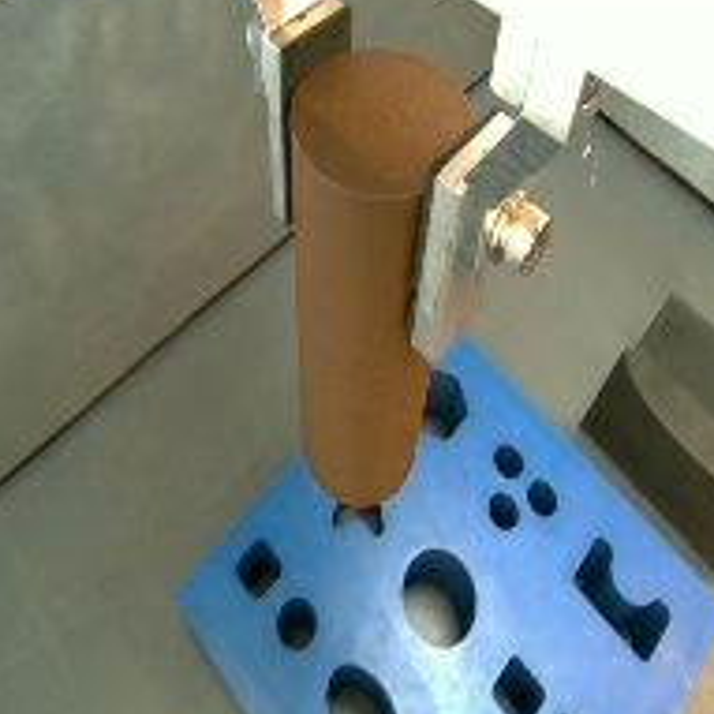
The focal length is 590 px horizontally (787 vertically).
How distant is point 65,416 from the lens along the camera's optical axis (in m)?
0.418

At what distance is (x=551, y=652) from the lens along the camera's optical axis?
32.7 centimetres

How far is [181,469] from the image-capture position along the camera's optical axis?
16.33 inches

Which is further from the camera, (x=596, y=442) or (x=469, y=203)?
(x=596, y=442)

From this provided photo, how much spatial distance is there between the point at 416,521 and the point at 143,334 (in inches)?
9.29

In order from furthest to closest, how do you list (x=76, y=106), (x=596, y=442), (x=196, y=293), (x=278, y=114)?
(x=196, y=293) → (x=596, y=442) → (x=76, y=106) → (x=278, y=114)

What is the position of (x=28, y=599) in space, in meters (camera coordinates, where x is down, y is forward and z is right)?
(0.119, 0.369, -0.215)

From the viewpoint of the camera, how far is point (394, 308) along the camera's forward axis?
0.136 m

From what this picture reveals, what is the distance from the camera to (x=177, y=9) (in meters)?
0.398

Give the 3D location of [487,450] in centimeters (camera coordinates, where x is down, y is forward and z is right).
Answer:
(4.5, 37.7, 8.3)

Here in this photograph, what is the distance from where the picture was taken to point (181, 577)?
0.382 m

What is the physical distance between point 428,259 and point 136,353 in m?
0.369

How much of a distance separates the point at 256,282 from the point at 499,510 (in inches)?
9.49

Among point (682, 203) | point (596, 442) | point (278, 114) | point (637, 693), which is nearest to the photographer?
point (278, 114)

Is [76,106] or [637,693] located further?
[76,106]

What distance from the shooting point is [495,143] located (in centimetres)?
10.9

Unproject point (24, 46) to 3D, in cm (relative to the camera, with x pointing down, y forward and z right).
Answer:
(-13.9, 34.0, -19.8)

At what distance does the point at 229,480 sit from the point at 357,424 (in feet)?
0.890

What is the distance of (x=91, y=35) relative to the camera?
364mm

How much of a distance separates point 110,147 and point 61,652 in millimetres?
253

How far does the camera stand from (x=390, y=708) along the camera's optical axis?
1.038 ft

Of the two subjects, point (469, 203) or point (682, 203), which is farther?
point (682, 203)

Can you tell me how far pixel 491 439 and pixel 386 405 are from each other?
23.7 cm
